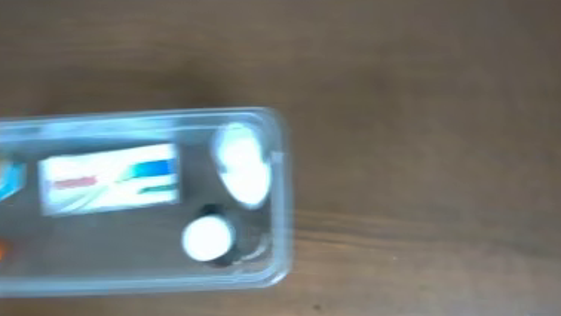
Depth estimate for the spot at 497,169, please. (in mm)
449 mm
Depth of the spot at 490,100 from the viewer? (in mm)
460 mm
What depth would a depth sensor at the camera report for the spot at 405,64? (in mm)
468 mm
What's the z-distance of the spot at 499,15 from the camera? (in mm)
473 mm
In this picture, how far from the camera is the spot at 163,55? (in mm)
478 mm
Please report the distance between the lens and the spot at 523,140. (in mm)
453 mm
